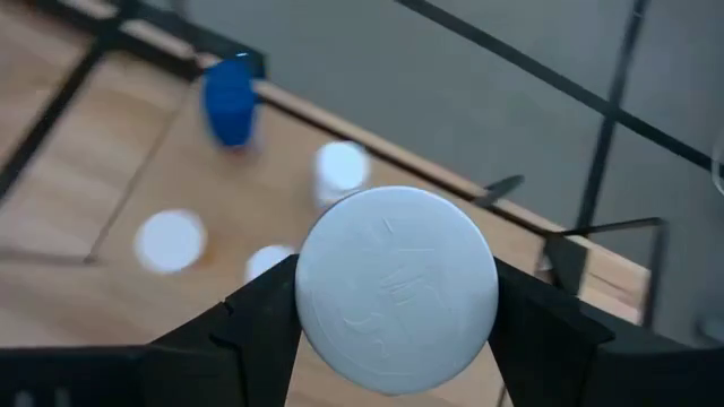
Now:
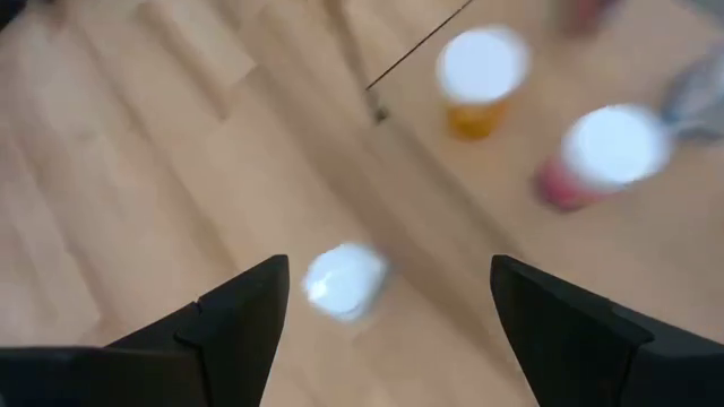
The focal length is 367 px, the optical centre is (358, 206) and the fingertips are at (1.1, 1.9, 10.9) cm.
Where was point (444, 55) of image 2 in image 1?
[142, 240]
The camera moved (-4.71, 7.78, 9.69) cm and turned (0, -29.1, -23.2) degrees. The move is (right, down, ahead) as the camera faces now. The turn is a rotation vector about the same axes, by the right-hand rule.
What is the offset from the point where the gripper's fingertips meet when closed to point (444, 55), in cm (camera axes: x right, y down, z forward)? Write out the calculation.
Match in image 1: (142, 240)
Lens distortion: small
With the camera's turn undone = (142, 240) rotated by (0, 29.1, 23.2) degrees = (348, 194)
Parallax in y = 194 - 55 = 139 px
Pixels from centre = 194 - 206 = -12 px
Depth = (focal length * move down - pixels from centre * move ahead) / parallax = (367 * 7.78 - (-12) * 9.69) / 139 = (2855.26 - (-116.28)) / 139 = 2971.54 / 139 = 21.4 cm
Right of the camera = (x - centre x) * depth / focal length = (444 - 358) * 21.4 / 367 = 5.0 cm
Down from the camera = (y - centre y) * depth / focal length = (55 - 206) * 21.4 / 367 = -8.8 cm
From the fingertips = (right, down, depth) - fingertips = (5.0, -8.8, 21.4) - (1.1, 1.9, 10.9) = (3.9, -10.7, 10.5) cm
Would closing now pinch that exact spot? no
